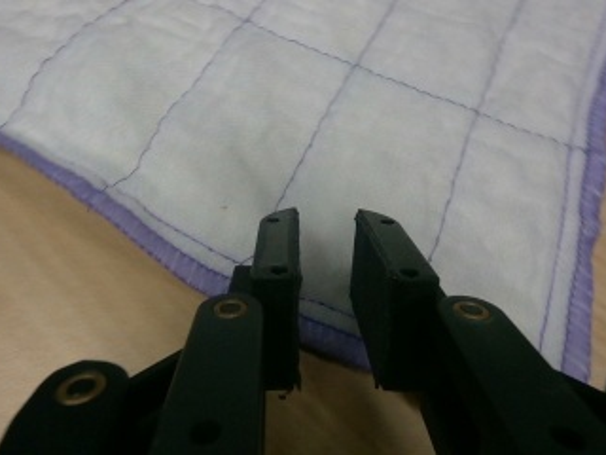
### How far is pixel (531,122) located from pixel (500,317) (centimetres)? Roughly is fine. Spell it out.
Eleven centimetres.

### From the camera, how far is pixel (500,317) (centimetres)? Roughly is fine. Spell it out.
Seven centimetres.

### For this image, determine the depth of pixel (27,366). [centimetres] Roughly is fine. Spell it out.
Ten centimetres.

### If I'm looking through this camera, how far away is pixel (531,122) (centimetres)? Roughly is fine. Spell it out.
Fifteen centimetres.

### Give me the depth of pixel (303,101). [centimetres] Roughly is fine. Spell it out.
Fourteen centimetres.

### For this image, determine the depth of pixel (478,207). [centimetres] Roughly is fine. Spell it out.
Thirteen centimetres.

